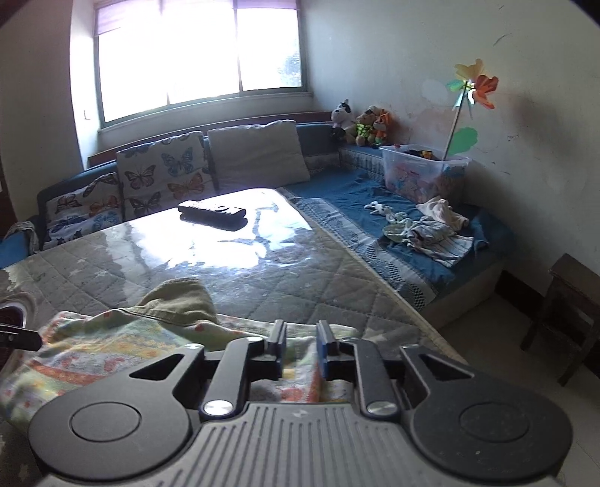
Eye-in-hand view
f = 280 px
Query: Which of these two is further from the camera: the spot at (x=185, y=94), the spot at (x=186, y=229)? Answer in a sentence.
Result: Measured from the camera, the farther of the spot at (x=185, y=94) and the spot at (x=186, y=229) is the spot at (x=185, y=94).
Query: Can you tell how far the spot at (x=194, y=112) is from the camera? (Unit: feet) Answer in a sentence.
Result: The distance between the camera and the spot at (x=194, y=112) comes out to 7.0 feet.
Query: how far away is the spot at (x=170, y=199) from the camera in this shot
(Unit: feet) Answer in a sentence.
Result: The z-distance from the camera to the spot at (x=170, y=199) is 5.1 feet.
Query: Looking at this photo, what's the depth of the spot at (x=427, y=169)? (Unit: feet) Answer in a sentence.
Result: The distance from the camera to the spot at (x=427, y=169) is 3.8 feet.
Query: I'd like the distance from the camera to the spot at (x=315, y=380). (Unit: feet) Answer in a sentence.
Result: The spot at (x=315, y=380) lies at roughly 0.5 feet from the camera.
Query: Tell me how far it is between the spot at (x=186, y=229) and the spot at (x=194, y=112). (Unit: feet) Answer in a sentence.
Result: The real-world distance between the spot at (x=186, y=229) and the spot at (x=194, y=112) is approximately 7.4 feet.
